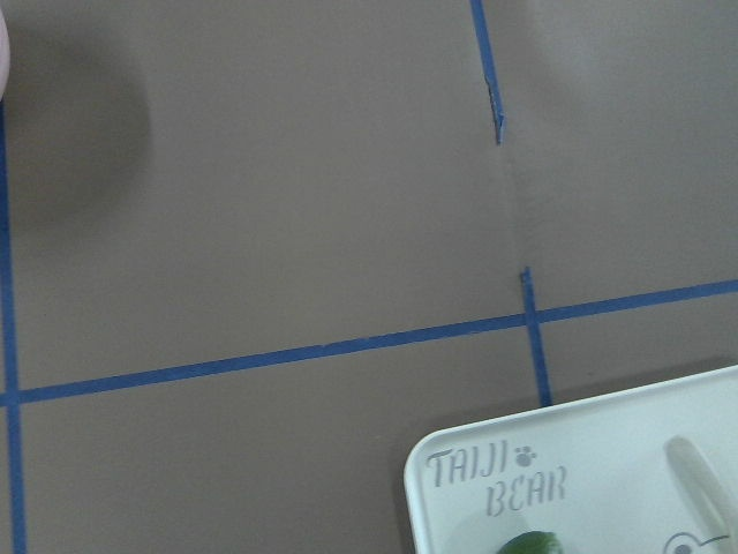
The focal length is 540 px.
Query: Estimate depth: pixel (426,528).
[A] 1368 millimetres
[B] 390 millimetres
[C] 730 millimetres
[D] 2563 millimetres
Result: [B]
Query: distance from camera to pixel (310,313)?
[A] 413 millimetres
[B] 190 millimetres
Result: [A]
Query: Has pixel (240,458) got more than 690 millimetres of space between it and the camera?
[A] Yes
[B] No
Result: [B]
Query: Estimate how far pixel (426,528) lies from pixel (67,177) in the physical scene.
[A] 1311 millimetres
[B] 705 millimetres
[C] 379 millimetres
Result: [C]
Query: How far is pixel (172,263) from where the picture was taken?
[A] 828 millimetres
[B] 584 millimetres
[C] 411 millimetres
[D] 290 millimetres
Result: [C]
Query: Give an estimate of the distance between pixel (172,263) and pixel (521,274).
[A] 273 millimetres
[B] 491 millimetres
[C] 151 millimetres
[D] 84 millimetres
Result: [A]
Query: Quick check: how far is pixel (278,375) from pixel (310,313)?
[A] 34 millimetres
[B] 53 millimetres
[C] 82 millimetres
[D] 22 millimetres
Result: [B]
